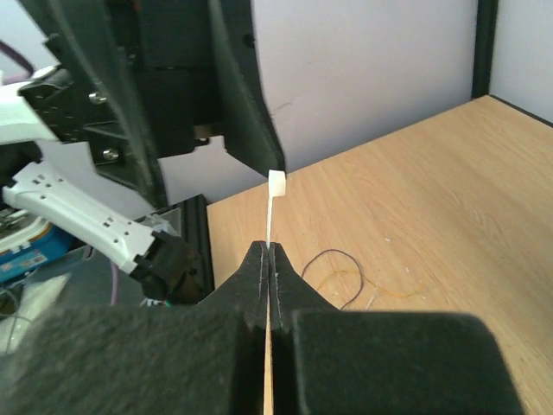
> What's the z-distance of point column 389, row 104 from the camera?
82cm
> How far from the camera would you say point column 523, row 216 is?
53cm
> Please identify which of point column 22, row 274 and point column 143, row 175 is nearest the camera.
point column 143, row 175
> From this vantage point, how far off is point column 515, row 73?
72cm
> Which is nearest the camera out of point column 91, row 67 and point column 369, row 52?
point column 91, row 67
